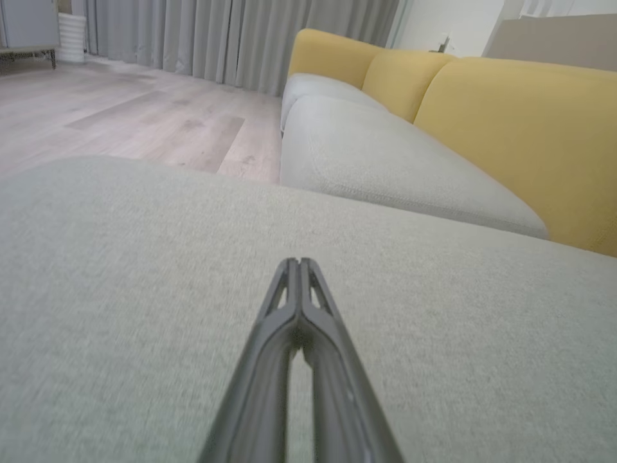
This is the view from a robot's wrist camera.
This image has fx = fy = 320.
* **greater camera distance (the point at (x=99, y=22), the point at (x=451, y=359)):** the point at (x=99, y=22)
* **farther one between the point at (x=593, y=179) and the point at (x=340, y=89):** the point at (x=340, y=89)
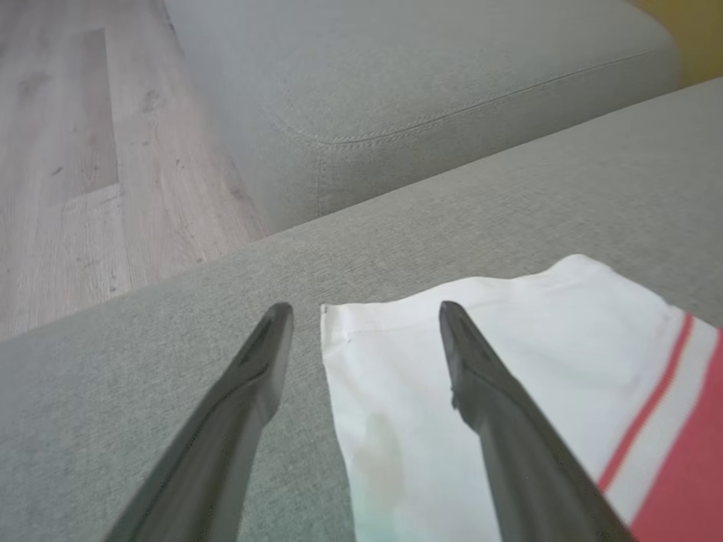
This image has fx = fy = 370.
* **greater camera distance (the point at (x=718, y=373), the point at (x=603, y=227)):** the point at (x=603, y=227)
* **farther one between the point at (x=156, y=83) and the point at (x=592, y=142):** the point at (x=156, y=83)
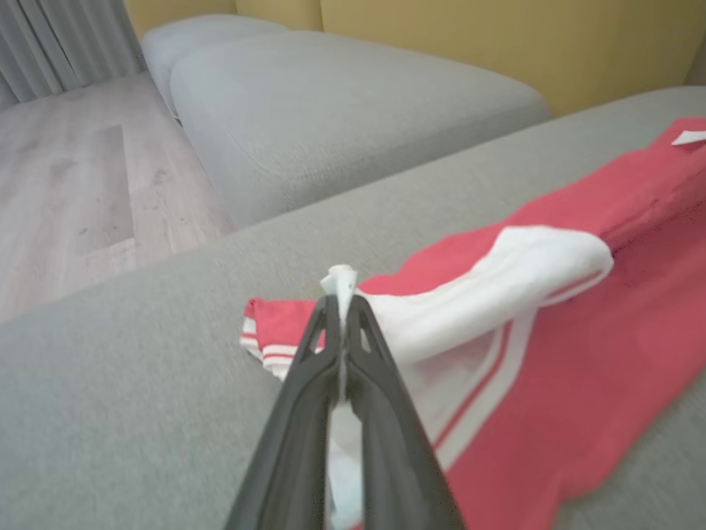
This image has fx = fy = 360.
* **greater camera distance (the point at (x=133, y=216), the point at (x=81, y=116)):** the point at (x=81, y=116)
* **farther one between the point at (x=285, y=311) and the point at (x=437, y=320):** the point at (x=285, y=311)
